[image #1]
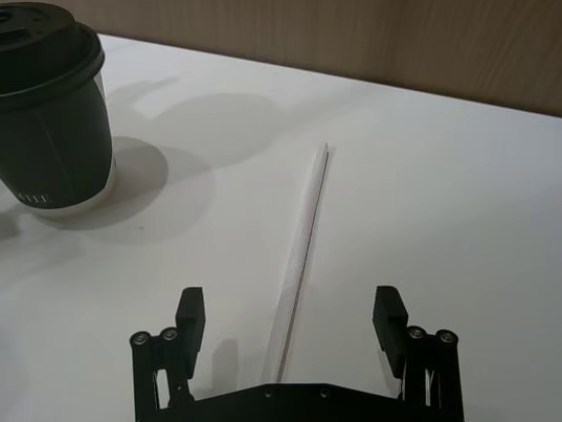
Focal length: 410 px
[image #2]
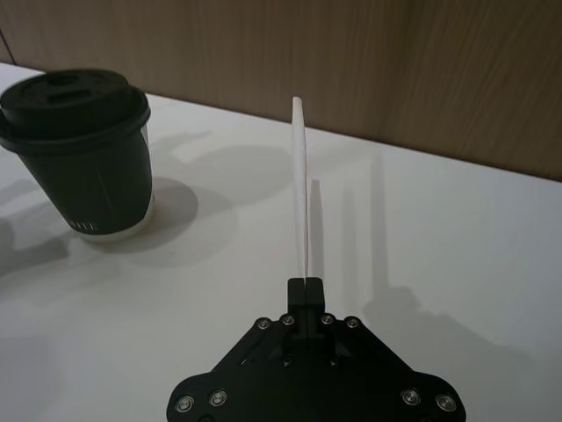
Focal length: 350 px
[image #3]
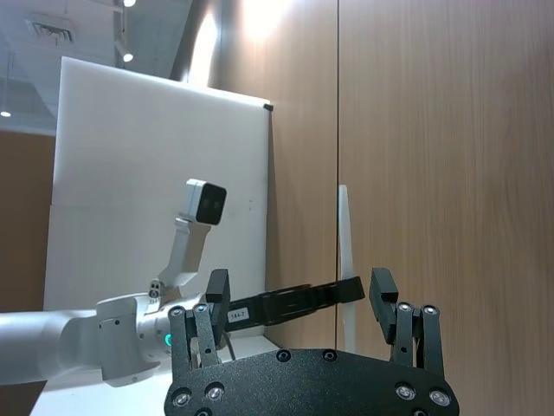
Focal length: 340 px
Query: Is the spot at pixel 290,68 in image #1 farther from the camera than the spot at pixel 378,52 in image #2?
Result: yes
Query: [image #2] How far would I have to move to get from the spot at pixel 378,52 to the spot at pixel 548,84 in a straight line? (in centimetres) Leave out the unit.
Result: 14.5
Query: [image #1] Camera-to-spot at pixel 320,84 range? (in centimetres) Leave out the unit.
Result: 37.5
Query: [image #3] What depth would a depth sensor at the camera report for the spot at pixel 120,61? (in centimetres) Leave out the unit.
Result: 278.8
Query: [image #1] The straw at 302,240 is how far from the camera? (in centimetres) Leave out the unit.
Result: 24.9
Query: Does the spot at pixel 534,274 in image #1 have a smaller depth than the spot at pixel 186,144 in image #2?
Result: yes
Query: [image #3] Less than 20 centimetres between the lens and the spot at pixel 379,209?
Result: no
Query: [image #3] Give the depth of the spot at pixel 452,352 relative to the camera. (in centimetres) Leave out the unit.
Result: 31.1
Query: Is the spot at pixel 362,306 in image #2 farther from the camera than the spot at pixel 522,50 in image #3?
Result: no
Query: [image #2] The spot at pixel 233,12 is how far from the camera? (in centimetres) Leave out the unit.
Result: 34.3
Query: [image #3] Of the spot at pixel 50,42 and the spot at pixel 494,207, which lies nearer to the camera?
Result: spot at pixel 494,207
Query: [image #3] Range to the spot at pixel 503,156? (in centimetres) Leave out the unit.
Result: 27.6
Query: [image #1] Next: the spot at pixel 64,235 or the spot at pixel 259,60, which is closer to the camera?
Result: spot at pixel 64,235
